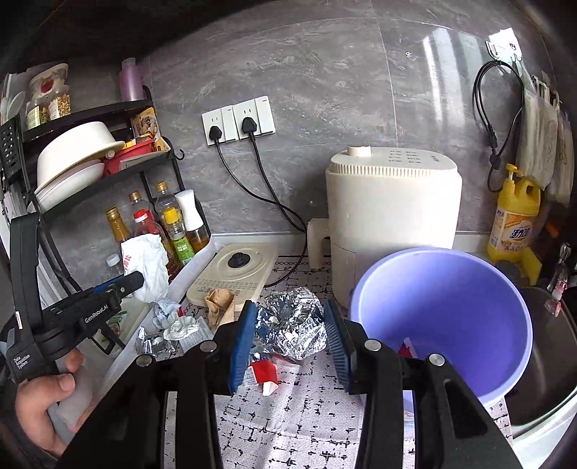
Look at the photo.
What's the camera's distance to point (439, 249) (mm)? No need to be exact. 223mm.
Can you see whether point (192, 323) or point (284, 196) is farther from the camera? Point (284, 196).
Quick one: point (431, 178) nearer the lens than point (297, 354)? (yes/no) No.
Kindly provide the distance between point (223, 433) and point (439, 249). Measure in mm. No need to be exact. 372mm.
